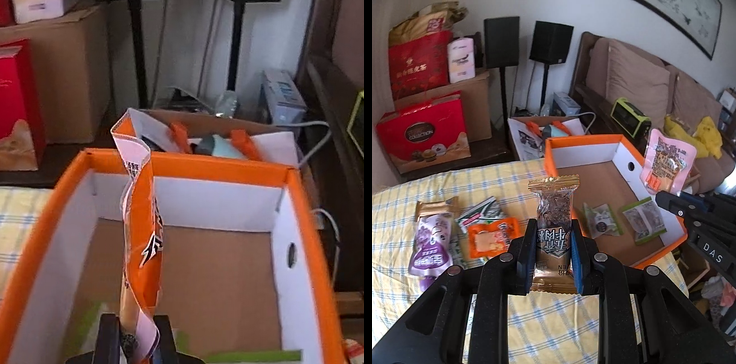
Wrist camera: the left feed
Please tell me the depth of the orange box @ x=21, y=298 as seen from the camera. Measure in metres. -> It's about 0.191 m away.
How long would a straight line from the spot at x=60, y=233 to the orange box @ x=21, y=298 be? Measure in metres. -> Looks like 0.067 m.
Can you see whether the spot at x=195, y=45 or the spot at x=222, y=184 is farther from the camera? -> The spot at x=195, y=45 is the more distant one.
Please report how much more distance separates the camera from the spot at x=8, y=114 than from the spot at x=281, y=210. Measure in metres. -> The spot at x=8, y=114 is 0.278 m farther back.
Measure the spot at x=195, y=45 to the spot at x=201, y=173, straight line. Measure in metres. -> About 0.755 m apart.
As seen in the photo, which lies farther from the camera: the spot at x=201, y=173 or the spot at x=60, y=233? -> The spot at x=201, y=173.
